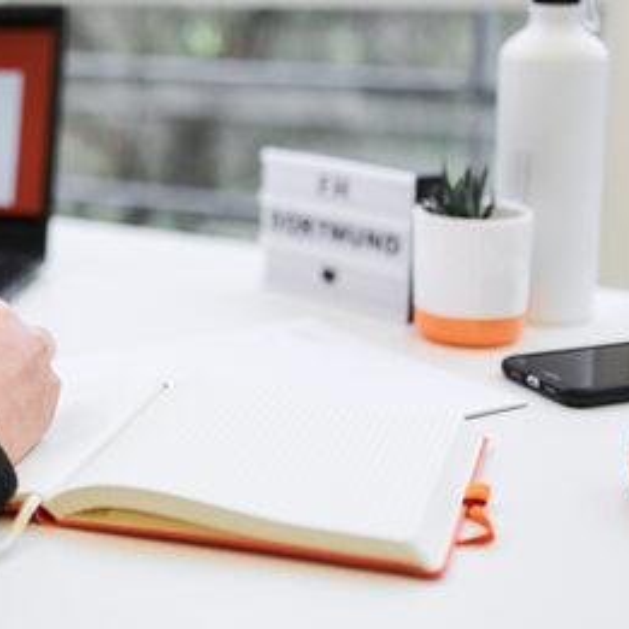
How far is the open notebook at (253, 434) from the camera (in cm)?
72.7
